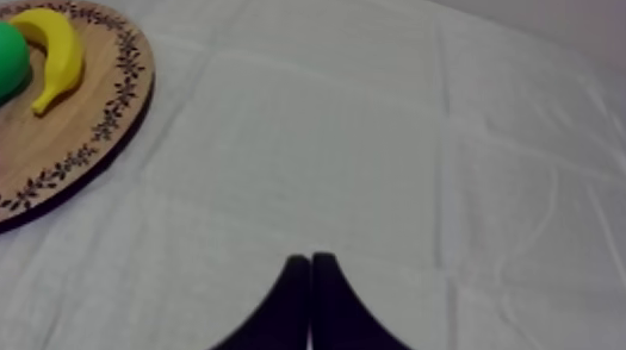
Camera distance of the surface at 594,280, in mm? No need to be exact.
I'd say 343mm.
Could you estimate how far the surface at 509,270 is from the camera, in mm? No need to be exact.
Roughly 332mm from the viewpoint.
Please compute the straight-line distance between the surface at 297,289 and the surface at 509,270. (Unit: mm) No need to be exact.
Straight line: 290mm.
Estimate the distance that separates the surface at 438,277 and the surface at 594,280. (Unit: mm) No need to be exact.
Estimated: 159mm.
